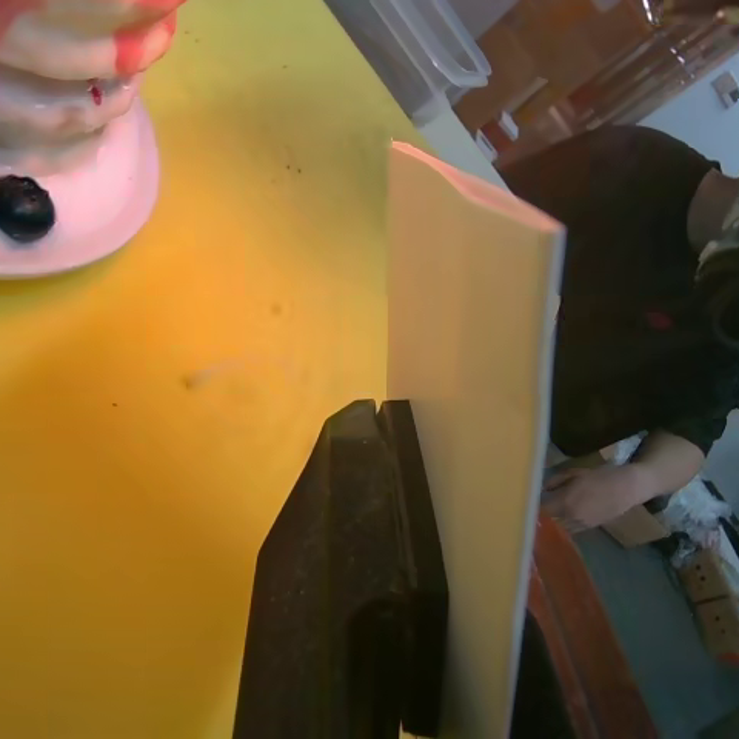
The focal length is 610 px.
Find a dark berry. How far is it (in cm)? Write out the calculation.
Pixel: (23, 211)
Edges: (22, 177), (22, 242)
Size in the image = 242 - 177 = 65 px
Actual size ≈ 1.2 cm
Depth = focal length × actual size / size in the image = 610 × 1.2 / 65 = 11.3 cm
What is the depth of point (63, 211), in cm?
12.9
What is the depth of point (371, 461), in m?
0.070
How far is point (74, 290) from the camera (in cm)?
13.5
